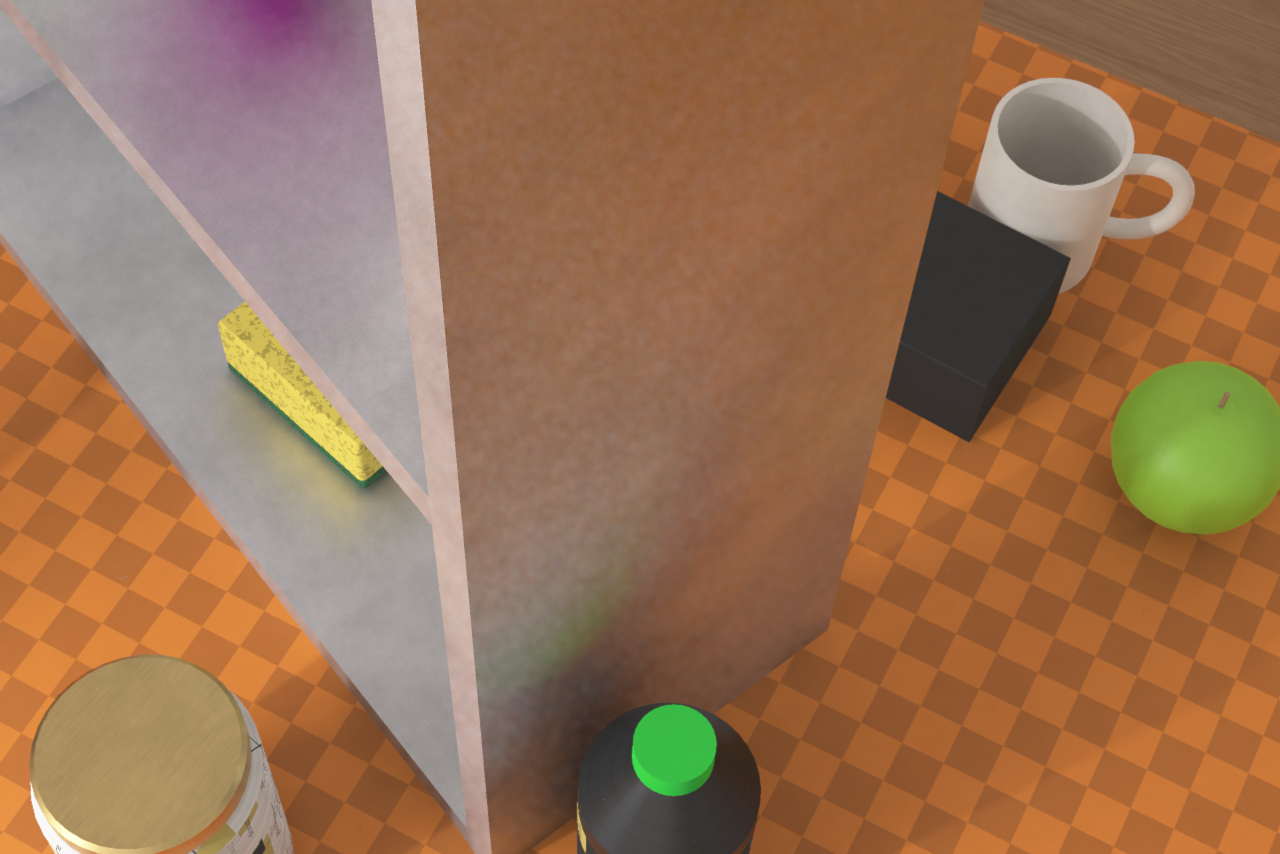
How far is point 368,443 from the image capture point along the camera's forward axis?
0.651 meters

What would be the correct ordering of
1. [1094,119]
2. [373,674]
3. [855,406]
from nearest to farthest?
[855,406] < [373,674] < [1094,119]

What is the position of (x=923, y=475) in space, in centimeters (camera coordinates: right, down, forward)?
(13.2, 2.3, 98.3)

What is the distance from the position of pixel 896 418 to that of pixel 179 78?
41.7cm

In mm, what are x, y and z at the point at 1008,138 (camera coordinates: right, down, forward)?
(179, -140, 1023)

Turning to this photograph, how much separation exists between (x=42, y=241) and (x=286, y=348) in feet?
1.282

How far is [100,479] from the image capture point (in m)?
0.968

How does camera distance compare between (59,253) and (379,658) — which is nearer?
(379,658)

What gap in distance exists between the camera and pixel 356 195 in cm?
68.3

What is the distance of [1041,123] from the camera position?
40.17 inches

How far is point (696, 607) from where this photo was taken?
0.801 metres

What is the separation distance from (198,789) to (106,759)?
0.036 metres

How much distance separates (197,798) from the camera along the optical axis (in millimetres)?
758

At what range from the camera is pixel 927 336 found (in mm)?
963

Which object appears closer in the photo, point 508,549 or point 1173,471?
point 508,549

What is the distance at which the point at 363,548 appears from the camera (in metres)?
0.935

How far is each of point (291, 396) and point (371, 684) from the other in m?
0.134
